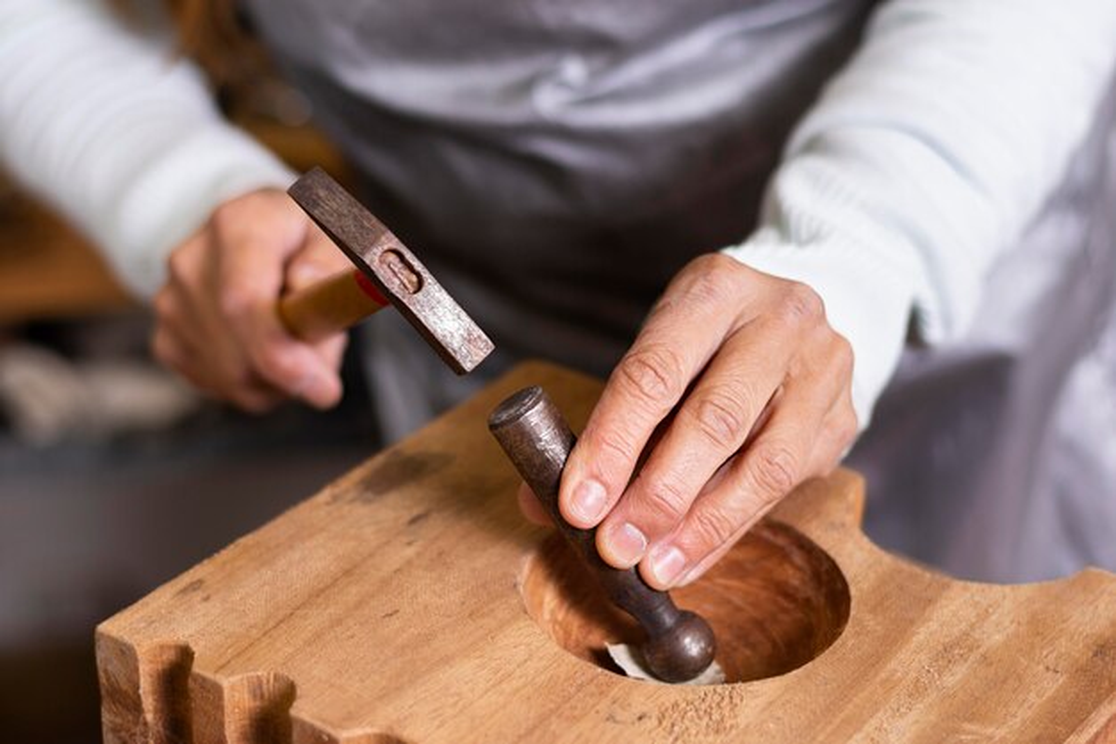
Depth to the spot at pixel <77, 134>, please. It's 1155 millimetres away.
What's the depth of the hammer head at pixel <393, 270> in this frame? That's 800 millimetres.
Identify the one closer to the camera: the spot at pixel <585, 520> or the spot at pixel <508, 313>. The spot at pixel <585, 520> is closest.
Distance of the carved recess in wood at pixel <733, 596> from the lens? Maybe 915 millimetres.
